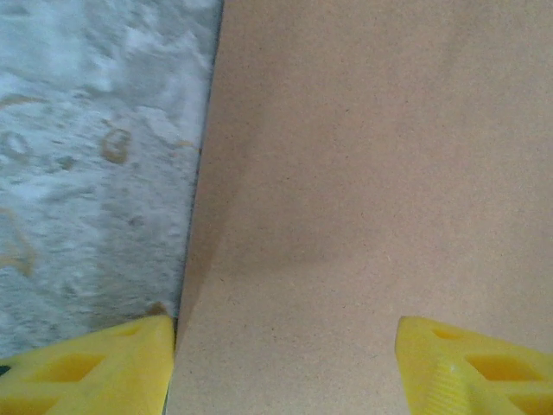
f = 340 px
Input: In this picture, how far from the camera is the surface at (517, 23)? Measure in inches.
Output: 5.4 inches
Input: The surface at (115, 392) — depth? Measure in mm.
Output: 63 millimetres
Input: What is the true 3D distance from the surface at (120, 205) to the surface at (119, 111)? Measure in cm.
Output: 2.3 centimetres
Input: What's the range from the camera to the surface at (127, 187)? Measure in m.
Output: 0.085 metres
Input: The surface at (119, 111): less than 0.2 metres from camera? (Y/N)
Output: Y
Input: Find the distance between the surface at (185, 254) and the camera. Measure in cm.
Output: 9.4 centimetres
